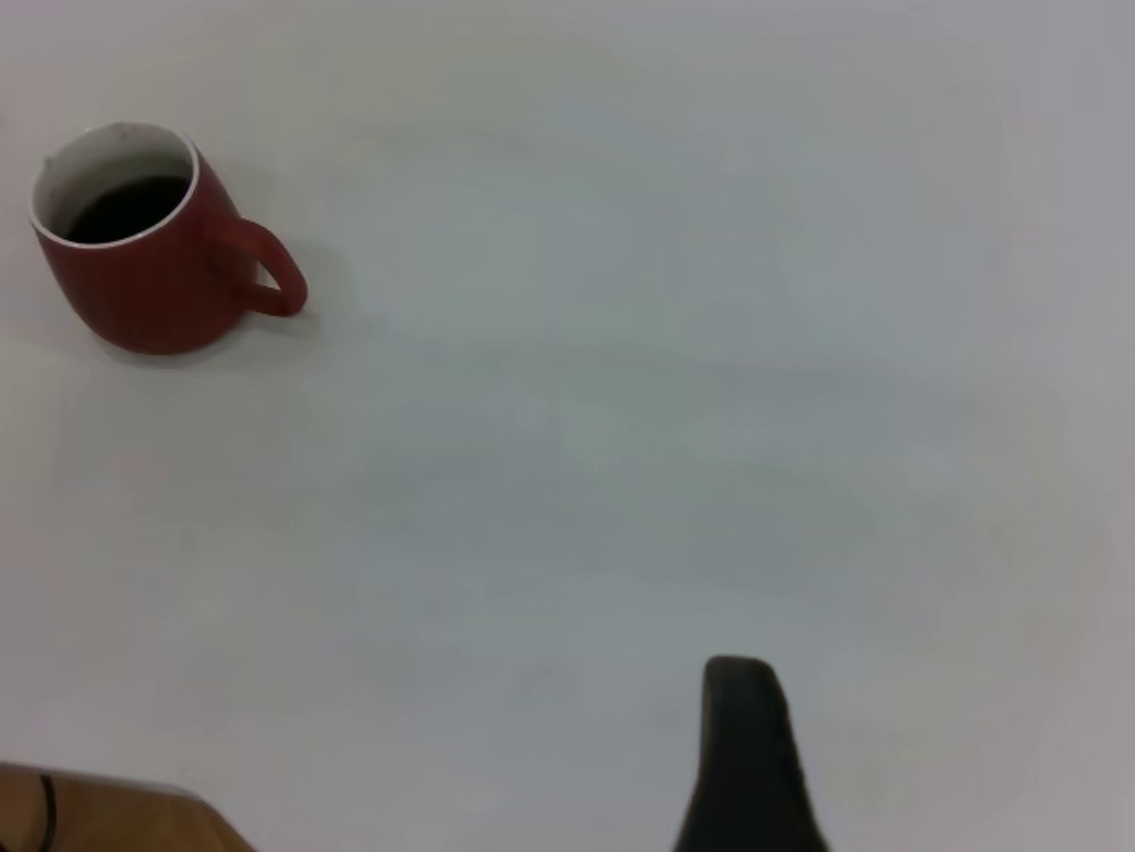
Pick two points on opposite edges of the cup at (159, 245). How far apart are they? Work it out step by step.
Real size ~ 9.8 cm
Opposite edges: (80, 317), (223, 189)
Size in the image = sqrt((223 - 80)**2 + (317 - 189)**2) = 192 px
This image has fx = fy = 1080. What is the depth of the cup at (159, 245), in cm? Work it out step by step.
Depth = focal length * real size / size in the image = 1080 * 9.8 / 192 = 55.1 cm
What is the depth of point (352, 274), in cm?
60.6
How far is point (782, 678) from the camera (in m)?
0.490
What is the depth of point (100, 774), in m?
0.468
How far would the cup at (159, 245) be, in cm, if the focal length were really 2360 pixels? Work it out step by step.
Depth = focal length * real size / size in the image = 2360 * 9.8 / 192 = 120.5 cm
